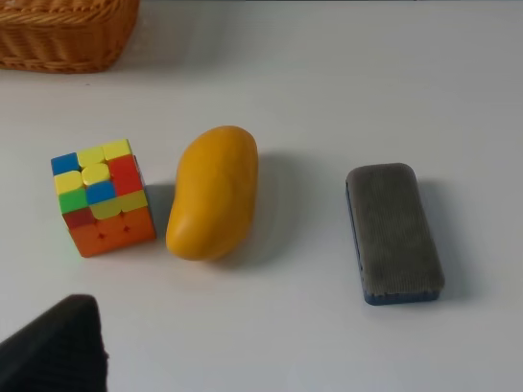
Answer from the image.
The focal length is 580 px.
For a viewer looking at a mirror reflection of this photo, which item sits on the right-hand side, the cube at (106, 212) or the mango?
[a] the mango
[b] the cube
b
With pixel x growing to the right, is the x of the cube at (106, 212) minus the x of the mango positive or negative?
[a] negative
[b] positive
a
